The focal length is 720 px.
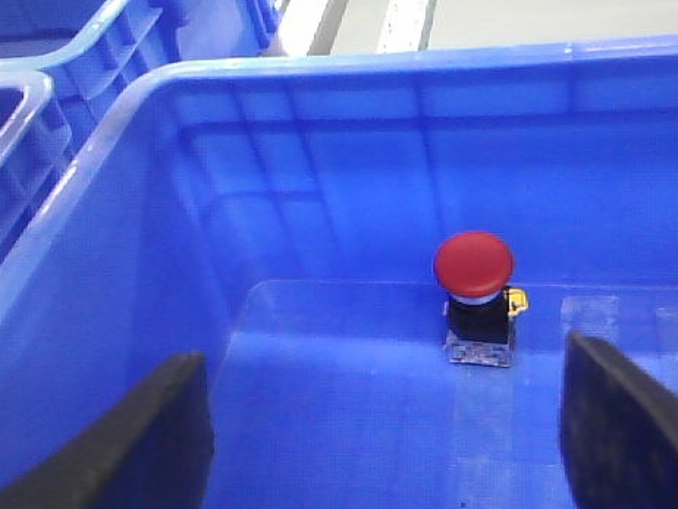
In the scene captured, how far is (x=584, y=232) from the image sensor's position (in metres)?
0.366

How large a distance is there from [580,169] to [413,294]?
0.130 metres

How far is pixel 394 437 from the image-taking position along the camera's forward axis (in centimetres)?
37.0

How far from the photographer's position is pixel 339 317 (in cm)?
42.4

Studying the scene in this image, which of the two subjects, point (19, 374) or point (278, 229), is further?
point (278, 229)

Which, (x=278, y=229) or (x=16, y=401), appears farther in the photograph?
(x=278, y=229)

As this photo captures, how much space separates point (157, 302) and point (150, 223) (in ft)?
0.128

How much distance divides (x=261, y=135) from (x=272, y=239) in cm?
8.0

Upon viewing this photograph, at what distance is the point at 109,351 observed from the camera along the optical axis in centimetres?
32.0

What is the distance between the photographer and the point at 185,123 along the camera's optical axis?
363mm

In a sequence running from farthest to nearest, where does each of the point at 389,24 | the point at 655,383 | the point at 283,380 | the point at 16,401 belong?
the point at 389,24 → the point at 283,380 → the point at 16,401 → the point at 655,383

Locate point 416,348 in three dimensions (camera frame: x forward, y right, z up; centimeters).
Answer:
(40.0, 4.3, -5.2)

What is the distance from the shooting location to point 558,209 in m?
0.357

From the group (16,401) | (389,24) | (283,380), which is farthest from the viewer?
(389,24)

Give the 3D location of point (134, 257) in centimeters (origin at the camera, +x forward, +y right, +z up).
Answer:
(33.7, -9.3, -0.1)

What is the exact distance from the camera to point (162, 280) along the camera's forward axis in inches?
14.15

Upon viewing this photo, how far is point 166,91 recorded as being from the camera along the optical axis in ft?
1.145

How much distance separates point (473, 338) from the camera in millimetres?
366

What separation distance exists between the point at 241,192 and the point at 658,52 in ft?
0.727

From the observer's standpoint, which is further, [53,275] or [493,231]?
[493,231]

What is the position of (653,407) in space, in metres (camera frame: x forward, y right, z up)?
(0.090, 0.039, -0.019)

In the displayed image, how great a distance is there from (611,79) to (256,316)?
24.4 cm

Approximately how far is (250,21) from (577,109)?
373 mm
